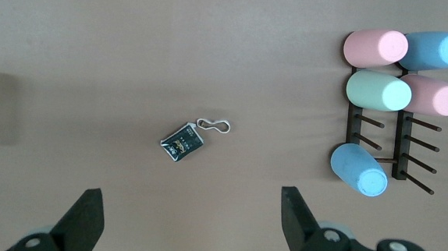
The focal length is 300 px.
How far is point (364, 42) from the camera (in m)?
0.559
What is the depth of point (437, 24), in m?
0.618
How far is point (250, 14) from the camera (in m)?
0.624
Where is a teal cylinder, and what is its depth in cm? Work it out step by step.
Location: (375, 90)
Endpoints: (346, 86), (410, 96)
Size in the image = √((410 - 346)² + (96 - 86)²) = 65 px
True size ≈ 12.3 cm
Distance from the camera = focal length · true size / size in the image = 300 · 12.3 / 65 = 56.8 cm
